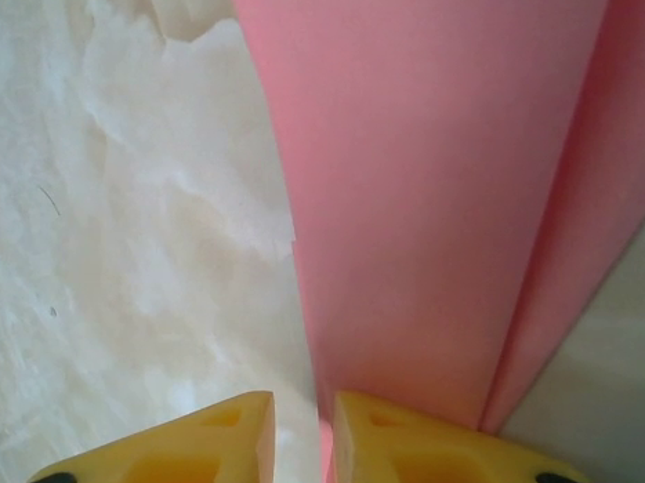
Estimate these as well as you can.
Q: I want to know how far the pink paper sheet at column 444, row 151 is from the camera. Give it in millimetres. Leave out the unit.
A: 69
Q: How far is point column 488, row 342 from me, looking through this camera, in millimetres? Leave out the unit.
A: 73
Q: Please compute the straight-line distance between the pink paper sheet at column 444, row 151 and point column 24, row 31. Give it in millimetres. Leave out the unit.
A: 124
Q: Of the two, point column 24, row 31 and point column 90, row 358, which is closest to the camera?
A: point column 24, row 31
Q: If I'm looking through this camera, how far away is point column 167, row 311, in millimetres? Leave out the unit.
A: 124
